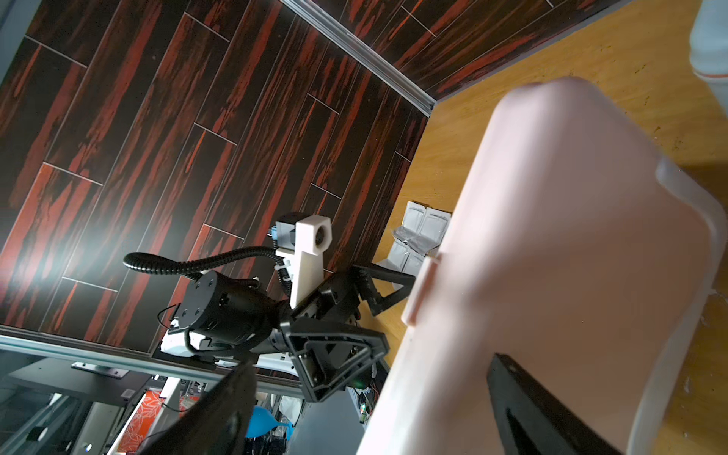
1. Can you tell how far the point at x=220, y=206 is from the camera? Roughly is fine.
72 centimetres.
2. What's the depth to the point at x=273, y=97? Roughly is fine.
74 centimetres.
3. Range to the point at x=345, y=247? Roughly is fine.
88 centimetres.
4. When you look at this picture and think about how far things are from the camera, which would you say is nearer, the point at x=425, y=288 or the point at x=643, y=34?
The point at x=425, y=288.
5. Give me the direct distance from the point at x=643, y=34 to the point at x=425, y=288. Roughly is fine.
51 centimetres.
